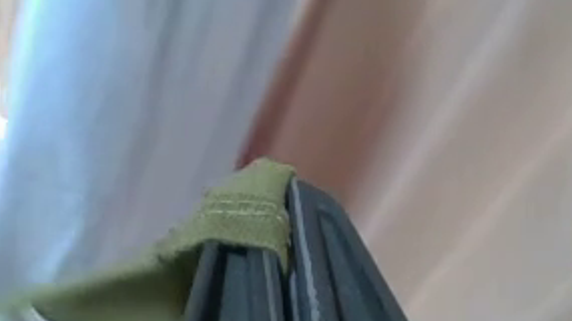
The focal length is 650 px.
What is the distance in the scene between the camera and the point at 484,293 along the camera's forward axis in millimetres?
742

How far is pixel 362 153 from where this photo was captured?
2.471 feet

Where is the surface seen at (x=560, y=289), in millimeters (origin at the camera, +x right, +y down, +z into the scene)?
(288, 137, 692)

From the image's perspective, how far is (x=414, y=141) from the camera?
715 mm

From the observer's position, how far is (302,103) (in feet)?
2.513

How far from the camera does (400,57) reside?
0.684 m

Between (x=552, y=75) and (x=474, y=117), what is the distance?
0.083 metres

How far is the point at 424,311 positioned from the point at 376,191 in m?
0.168

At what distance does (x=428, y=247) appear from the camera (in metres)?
0.757

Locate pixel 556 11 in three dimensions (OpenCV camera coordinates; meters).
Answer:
(0.233, -0.127, 0.594)

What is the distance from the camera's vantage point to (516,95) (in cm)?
63.9

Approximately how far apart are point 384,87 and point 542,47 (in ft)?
0.524

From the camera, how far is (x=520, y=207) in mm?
682

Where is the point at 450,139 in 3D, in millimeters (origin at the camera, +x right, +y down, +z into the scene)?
(169, -20, 691)

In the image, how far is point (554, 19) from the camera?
597 mm
